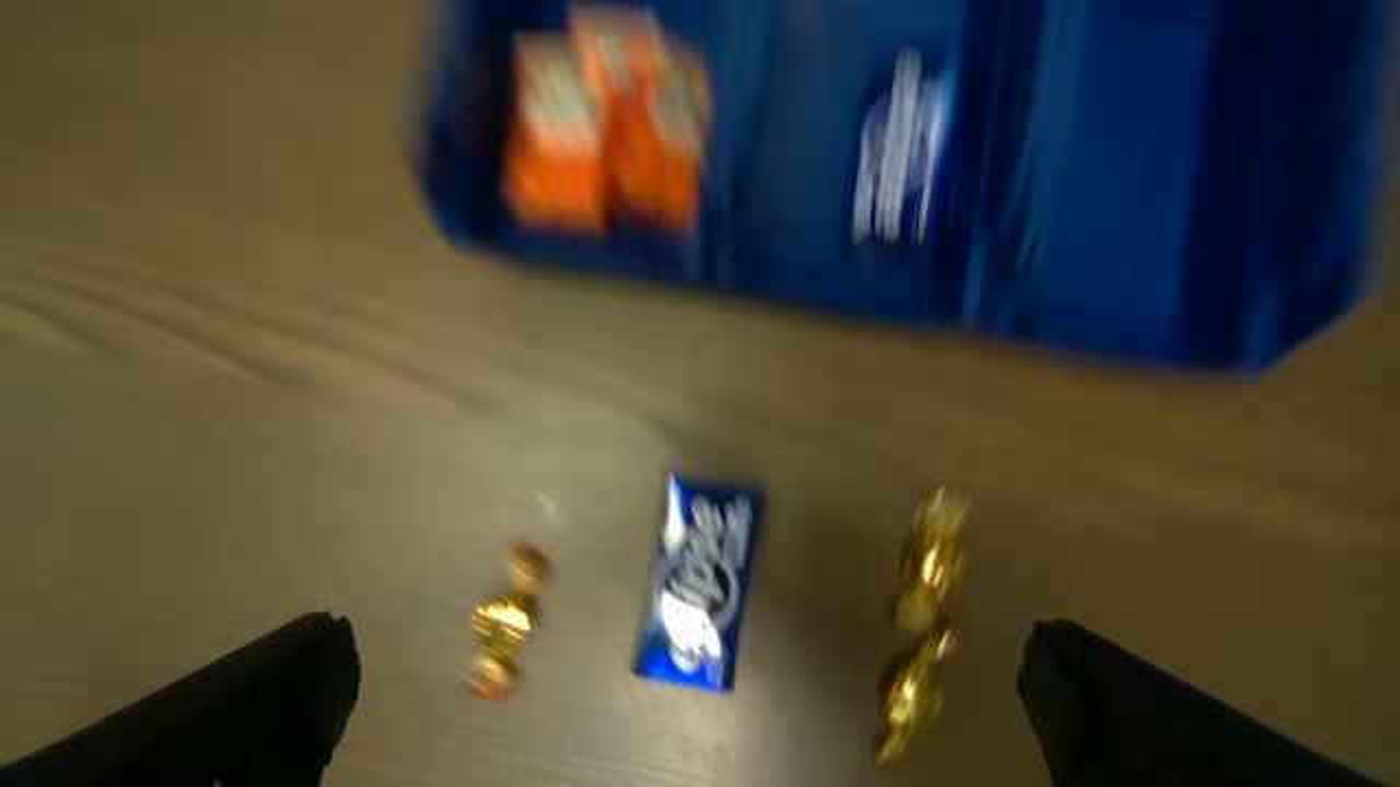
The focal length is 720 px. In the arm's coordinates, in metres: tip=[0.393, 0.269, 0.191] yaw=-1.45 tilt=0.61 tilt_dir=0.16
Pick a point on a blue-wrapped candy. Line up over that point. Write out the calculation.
Blue-wrapped candy: pixel (895, 149)
Going straight down, the gripper lands at: (713, 532)
Gap right in the picture ≈ 0.075 m
Gap up in the picture ≈ 0.165 m
Picture right, in the arm's axes = (cos(yaw), sin(yaw)) = (cos(-1.45), sin(-1.45)) = (0.121, -0.993)
Picture up, in the arm's axes = (-sin(yaw), cos(yaw)) = (0.993, 0.121)
Move = gap right · picture right + gap up · picture up = 0.075 · (0.121, -0.993) + 0.165 · (0.993, 0.121) = (0.173, -0.055) m
Goal = tip + move = (0.393, 0.269) + (0.173, -0.055) = (0.566, 0.214) m
Length of the move = √(0.173² + (-0.055)²) = 0.182 m
Lined up already (within 0.02 m)? 0.182 ≥ 0.02, so no
